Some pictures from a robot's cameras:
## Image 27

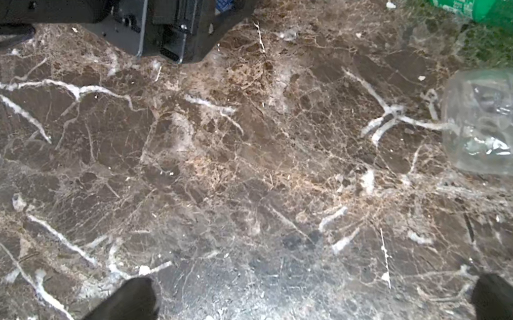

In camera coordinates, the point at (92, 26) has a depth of 21 cm.
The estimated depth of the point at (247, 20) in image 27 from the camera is 26 cm.
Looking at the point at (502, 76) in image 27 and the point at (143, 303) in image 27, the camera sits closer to the point at (143, 303) in image 27.
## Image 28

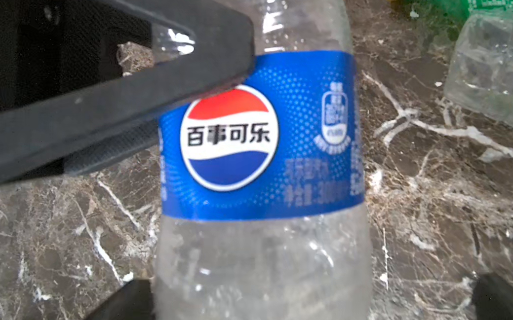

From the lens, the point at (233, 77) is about 8 cm away.
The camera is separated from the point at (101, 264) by 36 cm.
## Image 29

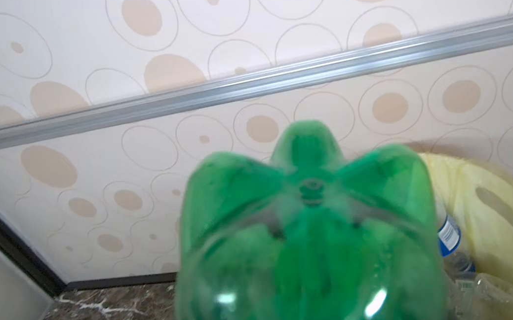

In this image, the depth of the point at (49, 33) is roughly 55 cm.
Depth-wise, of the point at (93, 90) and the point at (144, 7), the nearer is the point at (144, 7).
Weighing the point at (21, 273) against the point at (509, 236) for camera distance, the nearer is the point at (509, 236).
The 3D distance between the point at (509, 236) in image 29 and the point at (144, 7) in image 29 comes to 57 cm.
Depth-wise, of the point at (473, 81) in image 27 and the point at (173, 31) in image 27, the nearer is the point at (473, 81) in image 27.
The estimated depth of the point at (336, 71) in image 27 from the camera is 23 cm.
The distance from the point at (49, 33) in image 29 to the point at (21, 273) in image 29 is 63 cm.
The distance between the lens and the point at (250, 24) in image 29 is 47 cm.
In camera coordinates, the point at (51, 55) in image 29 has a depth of 57 cm.
